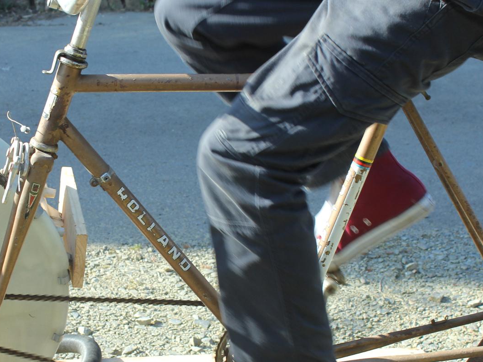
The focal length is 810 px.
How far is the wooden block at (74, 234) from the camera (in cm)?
200.4
